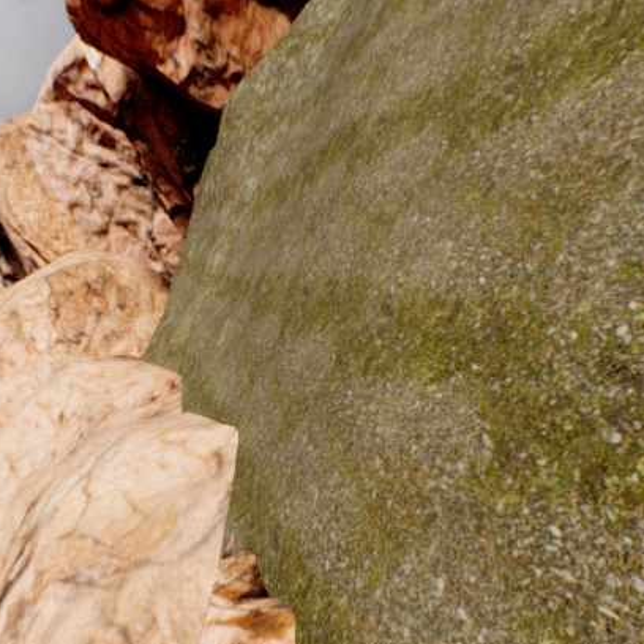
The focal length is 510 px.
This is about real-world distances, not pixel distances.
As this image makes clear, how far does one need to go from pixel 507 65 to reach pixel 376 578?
5983 mm

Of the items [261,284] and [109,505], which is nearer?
[109,505]

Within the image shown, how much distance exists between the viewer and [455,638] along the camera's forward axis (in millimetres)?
3333

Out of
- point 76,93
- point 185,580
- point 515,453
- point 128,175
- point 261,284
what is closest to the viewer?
point 515,453

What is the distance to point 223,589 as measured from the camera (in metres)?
5.72

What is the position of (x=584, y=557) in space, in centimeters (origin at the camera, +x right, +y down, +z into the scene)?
(152, 139, 296)

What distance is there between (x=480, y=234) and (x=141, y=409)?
12566mm

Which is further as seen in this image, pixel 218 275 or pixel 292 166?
pixel 218 275

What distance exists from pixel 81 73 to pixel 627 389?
54932 millimetres

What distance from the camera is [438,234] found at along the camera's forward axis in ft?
19.9

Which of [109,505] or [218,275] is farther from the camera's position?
[218,275]

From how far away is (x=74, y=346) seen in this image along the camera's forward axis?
24.7 metres

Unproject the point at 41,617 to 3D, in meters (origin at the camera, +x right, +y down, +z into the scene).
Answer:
(-4.60, 4.86, 7.42)

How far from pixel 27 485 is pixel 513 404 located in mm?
12522

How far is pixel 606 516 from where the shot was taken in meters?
2.99

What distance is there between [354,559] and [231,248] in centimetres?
1555

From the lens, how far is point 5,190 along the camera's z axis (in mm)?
60835

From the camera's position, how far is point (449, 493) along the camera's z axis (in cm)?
402

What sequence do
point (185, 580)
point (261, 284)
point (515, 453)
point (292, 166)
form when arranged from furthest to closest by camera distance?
point (292, 166) → point (261, 284) → point (185, 580) → point (515, 453)

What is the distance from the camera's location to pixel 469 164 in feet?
20.5

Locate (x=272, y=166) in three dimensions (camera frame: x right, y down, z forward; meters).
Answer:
(-1.85, -5.36, 18.43)

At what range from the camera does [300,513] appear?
5657mm

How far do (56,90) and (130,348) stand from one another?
4165 cm
